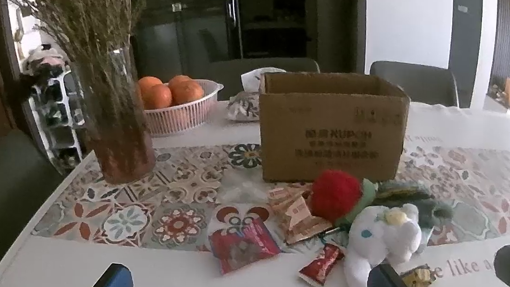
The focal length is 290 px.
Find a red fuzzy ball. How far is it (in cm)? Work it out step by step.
Pixel: (337, 190)
Opposite edges: (324, 218), (344, 172)
Size in the image = √((344 - 324)² + (218 - 172)²) = 50 px
True size ≈ 6.8 cm
Distance = focal length × true size / size in the image = 290 × 6.8 / 50 = 39.4 cm
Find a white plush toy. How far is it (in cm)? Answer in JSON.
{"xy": [381, 233], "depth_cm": 30.4}
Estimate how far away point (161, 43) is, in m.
1.62
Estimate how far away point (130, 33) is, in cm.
42.1
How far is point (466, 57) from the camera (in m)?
2.21
